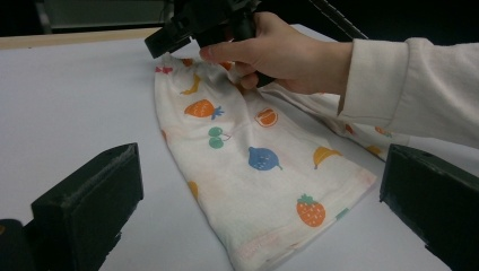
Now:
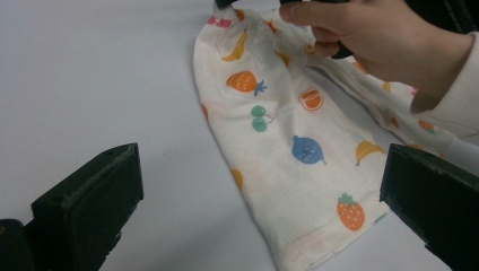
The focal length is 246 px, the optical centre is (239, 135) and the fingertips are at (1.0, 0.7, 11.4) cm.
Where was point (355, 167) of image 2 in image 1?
[313, 170]
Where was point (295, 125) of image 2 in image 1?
[250, 138]
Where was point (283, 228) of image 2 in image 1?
[239, 230]
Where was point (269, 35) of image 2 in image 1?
[223, 71]
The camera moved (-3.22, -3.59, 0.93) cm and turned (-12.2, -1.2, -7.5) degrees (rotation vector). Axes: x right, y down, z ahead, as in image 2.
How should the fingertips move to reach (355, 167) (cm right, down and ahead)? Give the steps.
Match in image 1: (313, 170)
Lens distortion: small
With the camera's turn undone = (313, 170) rotated by (12.2, 1.2, 7.5) degrees = (316, 127)
Disparity in y = 127 - 167 = -40 px
Pixels from centre = 127 - 135 = -8 px
Depth = (focal length * move down - pixels from centre * move ahead) / disparity = (246 * (-3.59) - (-8) * 0.93) / (-40) = (-883.14 - (-7.44)) / (-40) = -875.7 / (-40) = 21.9 cm
Right of the camera = (x - centre x) * depth / focal length = (355 - 239) * 21.9 / 246 = 10.3 cm
Down from the camera = (y - centre y) * depth / focal length = (167 - 135) * 21.9 / 246 = 2.8 cm
From the fingertips = (right, down, depth) - fingertips = (10.3, 2.8, 21.9) - (1.0, 0.7, 11.4) = (9.3, 2.1, 10.5) cm
Between the fingers? no
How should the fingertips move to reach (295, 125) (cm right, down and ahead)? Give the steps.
Match in image 1: (250, 138)
Lens distortion: small
With the camera's turn undone = (250, 138) rotated by (12.2, 1.2, 7.5) degrees = (258, 87)
Disparity in y = 87 - 125 = -38 px
Pixels from centre = 87 - 135 = -48 px
Depth = (focal length * move down - pixels from centre * move ahead) / disparity = (246 * (-3.59) - (-48) * 0.93) / (-38) = (-883.14 - (-44.64)) / (-38) = -838.5 / (-38) = 22.1 cm
Right of the camera = (x - centre x) * depth / focal length = (295 - 239) * 22.1 / 246 = 5.0 cm
Down from the camera = (y - centre y) * depth / focal length = (125 - 135) * 22.1 / 246 = -0.9 cm
From the fingertips = (right, down, depth) - fingertips = (5.0, -0.9, 22.1) - (1.0, 0.7, 11.4) = (4.0, -1.6, 10.7) cm
Between the fingers? no
